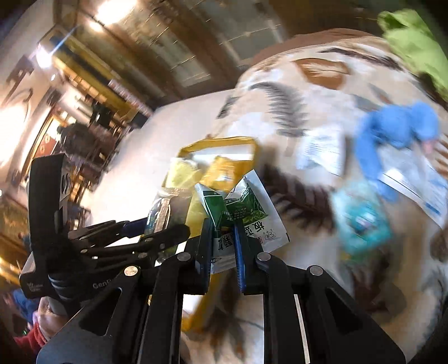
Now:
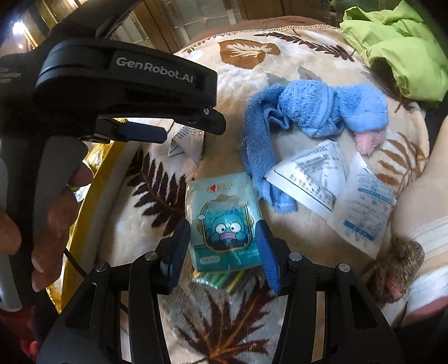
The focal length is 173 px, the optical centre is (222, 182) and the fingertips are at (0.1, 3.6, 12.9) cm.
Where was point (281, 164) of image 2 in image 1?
[386, 169]
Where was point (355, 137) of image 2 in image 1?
[421, 144]
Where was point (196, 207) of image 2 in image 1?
[343, 209]
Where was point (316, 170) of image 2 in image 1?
[406, 171]
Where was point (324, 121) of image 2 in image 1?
[406, 136]
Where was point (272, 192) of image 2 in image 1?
[385, 189]
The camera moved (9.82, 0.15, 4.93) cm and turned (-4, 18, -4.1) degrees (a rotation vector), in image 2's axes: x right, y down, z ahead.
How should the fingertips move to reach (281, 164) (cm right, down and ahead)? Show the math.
Match in image 1: (386, 169)
Lens distortion: too large to triangulate
Depth by eye ≈ 12.9 cm
Right of the camera ≈ 4.7 cm
Down from the camera ≈ -1.4 cm
Offset = (right, down, depth) - fingertips = (4.7, -1.4, 12.9) - (0.1, 3.6, 12.9) = (4.6, -5.0, 0.0) cm
Would the fingertips close on that exact spot? no
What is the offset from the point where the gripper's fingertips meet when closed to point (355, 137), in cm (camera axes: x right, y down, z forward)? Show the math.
Match in image 1: (421, 144)
Lens distortion: too large to triangulate
Depth by eye ≈ 12.8 cm
Right of the camera ≈ 13.1 cm
Down from the camera ≈ -4.5 cm
Offset = (right, down, depth) - fingertips = (13.1, -4.5, 12.8) - (0.1, 3.6, 12.9) = (13.0, -8.1, -0.1) cm
Would the fingertips close on that exact spot? no
